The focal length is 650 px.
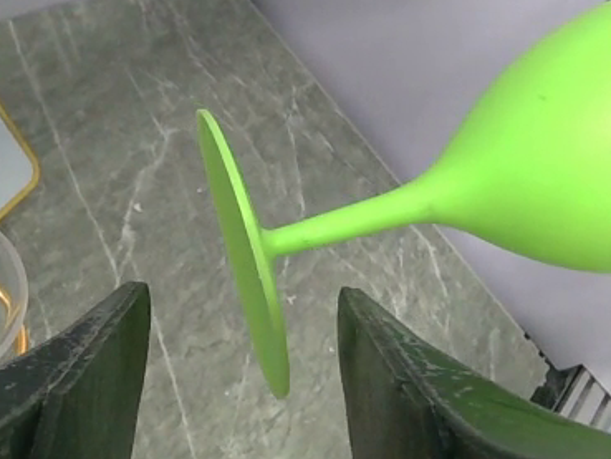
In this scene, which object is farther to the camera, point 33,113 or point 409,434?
point 33,113

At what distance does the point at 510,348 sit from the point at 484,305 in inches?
2.41

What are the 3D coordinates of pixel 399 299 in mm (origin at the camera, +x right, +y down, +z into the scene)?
(109, 81, 778)

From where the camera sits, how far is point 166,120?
71.5 centimetres

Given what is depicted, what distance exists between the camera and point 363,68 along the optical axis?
0.876 m

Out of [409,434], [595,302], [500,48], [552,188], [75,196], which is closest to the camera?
[409,434]

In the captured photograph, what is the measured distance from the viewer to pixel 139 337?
5.17 inches

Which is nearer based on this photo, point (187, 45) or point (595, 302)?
point (187, 45)

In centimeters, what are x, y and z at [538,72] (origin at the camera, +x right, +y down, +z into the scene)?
(5.8, -4.0, 16.7)

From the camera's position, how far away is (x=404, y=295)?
78.4cm

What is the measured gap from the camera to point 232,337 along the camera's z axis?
63.9 centimetres

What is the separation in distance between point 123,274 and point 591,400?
62.6 centimetres

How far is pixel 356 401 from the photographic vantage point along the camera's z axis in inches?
4.76

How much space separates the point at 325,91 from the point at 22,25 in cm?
39.3

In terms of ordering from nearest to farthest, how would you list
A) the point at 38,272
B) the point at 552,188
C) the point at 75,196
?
the point at 552,188
the point at 38,272
the point at 75,196

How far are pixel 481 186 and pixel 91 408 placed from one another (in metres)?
0.113

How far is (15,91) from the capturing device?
2.070 ft

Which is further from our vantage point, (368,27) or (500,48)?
(368,27)

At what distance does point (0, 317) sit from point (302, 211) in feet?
1.814

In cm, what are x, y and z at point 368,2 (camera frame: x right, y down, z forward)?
(7.9, -29.0, 82.9)

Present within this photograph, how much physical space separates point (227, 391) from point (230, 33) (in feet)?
1.524

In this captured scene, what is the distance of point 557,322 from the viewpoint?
88.3 cm

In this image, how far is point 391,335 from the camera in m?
0.112
